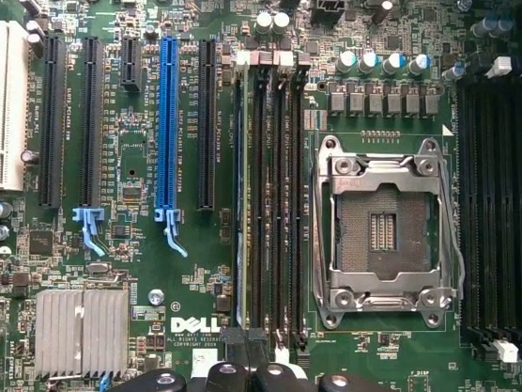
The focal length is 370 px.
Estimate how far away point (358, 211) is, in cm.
19.9
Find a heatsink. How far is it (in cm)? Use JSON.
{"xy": [82, 326], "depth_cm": 18.7}
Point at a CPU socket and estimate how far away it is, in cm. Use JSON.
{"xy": [384, 243], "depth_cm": 19.9}
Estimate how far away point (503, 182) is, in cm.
20.2
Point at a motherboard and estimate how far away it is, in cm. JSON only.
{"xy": [201, 159], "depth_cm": 19.6}
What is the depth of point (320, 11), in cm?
19.8
